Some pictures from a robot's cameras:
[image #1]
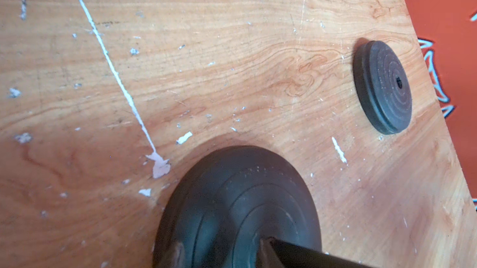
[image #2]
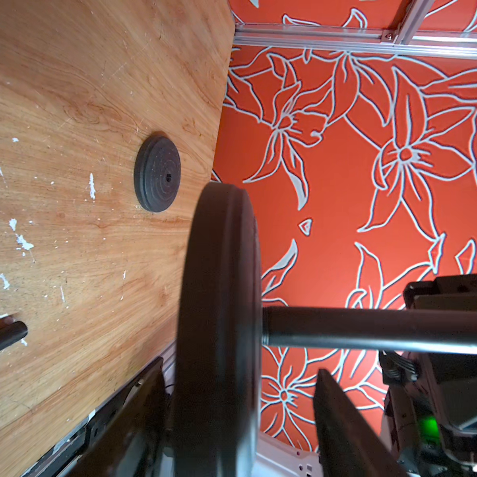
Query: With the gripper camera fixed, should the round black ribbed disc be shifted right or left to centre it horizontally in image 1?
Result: Left
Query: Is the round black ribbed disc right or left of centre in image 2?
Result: Left
